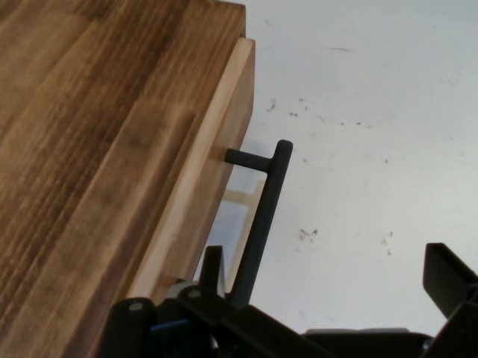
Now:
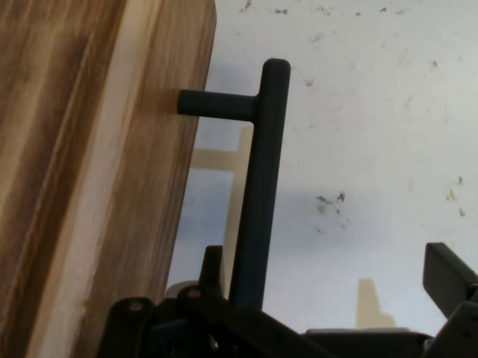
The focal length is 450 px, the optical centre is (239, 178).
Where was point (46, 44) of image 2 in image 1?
[175, 114]
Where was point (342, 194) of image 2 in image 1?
[315, 230]
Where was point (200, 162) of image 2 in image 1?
[228, 197]
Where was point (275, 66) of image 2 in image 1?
[284, 144]
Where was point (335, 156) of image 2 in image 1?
[315, 207]
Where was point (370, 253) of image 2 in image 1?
[327, 268]
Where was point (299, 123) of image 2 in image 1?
[294, 183]
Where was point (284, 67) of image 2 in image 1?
[290, 146]
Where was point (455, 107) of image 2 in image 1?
[394, 189]
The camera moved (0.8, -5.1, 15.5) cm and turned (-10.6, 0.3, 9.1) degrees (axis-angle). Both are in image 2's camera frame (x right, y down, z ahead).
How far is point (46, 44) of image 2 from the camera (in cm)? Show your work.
Match in image 1: (175, 114)
Lens distortion: small
Corrected for the turn = (175, 114) rotated by (10.6, -0.3, -9.1) degrees = (153, 38)
Parallax in x = 153 - 46 = 107 px
Pixels from centre = 153 - 239 = -86 px
Depth = (focal length * move right - pixels from centre * move ahead) / parallax = (450 * 0.8 - (-86) * 15.5) / 107 = (360 - (-1333)) / 107 = 1693 / 107 = 15.8 cm
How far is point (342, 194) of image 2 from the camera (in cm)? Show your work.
Match in image 1: (315, 230)
Lens distortion: small
Corrected for the turn = (315, 230) rotated by (10.6, -0.3, -9.1) degrees = (313, 134)
Parallax in y = 134 - 194 = -60 px
Pixels from centre = 134 - 178 = -44 px
Depth = (focal length * move down - pixels from centre * move ahead) / parallax = (450 * (-5.1) - (-44) * 15.5) / (-60) = (-2295 - (-682)) / (-60) = -1613 / (-60) = 26.9 cm
